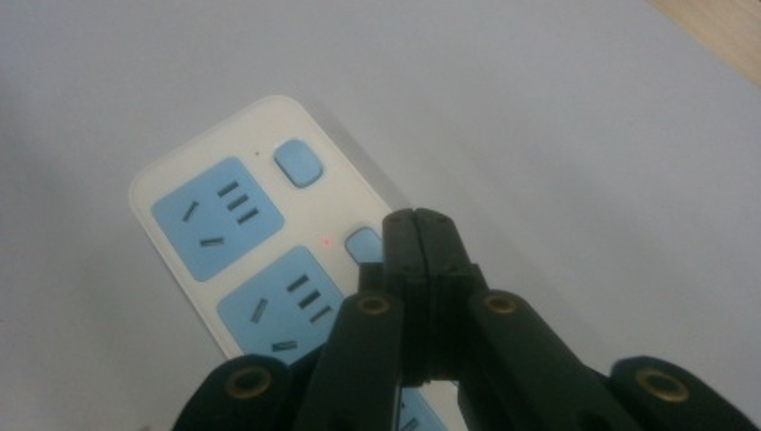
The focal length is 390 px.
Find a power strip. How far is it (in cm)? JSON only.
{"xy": [261, 211], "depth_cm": 13.4}
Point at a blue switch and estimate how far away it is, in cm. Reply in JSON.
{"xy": [300, 164], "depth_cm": 14.0}
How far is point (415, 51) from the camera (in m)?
0.198
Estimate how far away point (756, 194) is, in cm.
18.3
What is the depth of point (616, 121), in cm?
19.2
